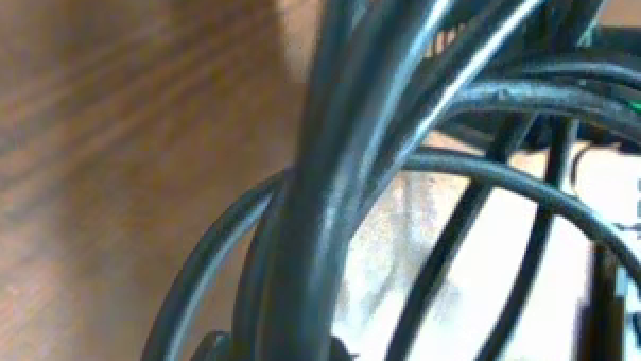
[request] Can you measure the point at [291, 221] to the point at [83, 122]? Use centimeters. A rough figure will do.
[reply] 20cm
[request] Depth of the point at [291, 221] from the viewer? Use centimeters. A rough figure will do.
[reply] 8cm
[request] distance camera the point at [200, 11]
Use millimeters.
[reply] 325mm
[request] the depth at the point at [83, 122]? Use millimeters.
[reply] 251mm
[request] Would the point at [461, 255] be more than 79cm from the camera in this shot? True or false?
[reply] false
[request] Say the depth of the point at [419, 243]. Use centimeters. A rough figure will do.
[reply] 39cm
